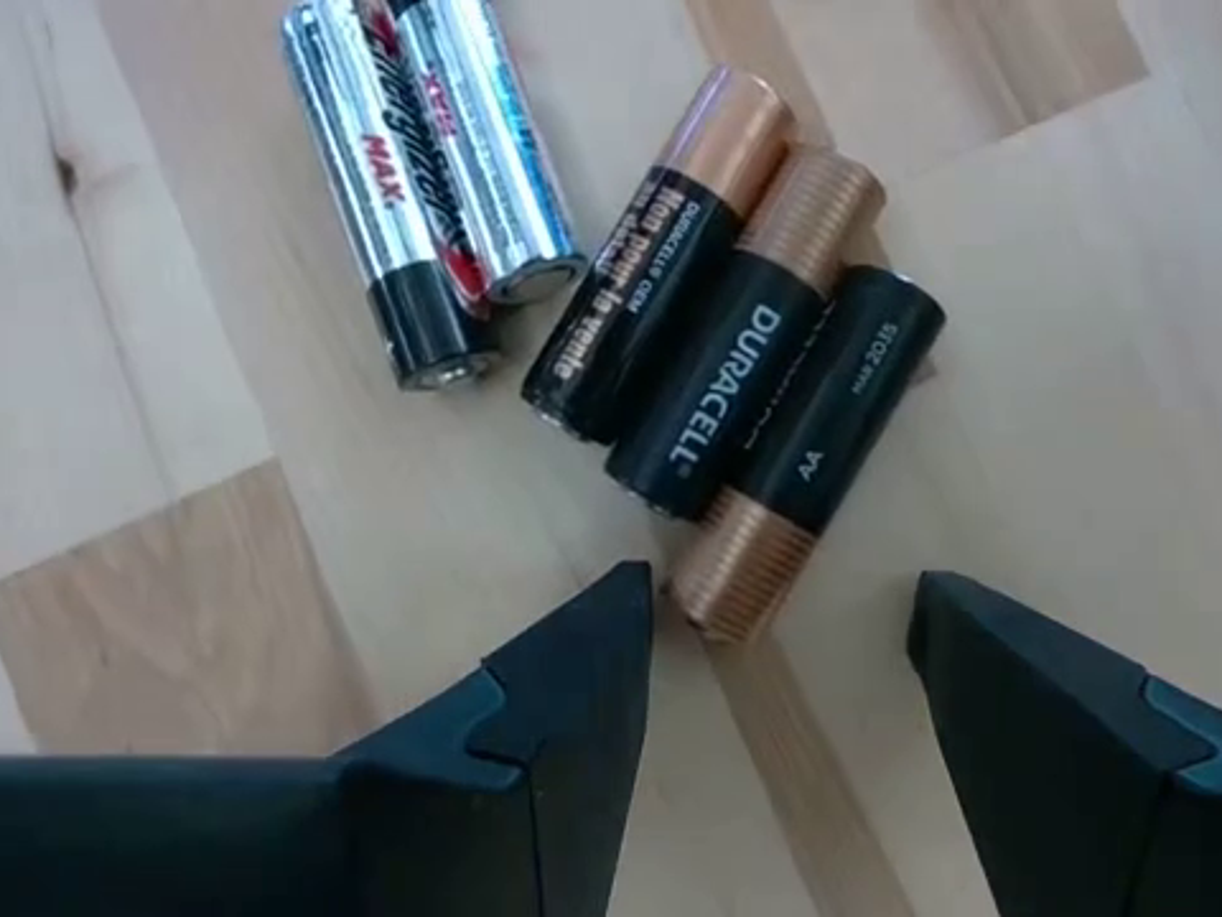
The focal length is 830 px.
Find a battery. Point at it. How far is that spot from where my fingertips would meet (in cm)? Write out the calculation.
Where the fingertips would meet: pixel (794, 610), depth: about 11.0 cm
Battery: pixel (459, 59), depth: about 10.0 cm
Forward = object depth - fingertip depth = 10.0 - 11.0 = -1.0 cm
Right of the fingertips: about -4.2 cm
Down from the fingertips: about -6.8 cm
Distance = sqrt(forward^2 + right^2 + down^2) = sqrt((-1.0)^2 + (-4.2)^2 + (-6.8)^2) = 8.1 cm
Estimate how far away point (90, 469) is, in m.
0.11
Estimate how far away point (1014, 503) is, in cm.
11.0
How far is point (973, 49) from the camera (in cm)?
11.2
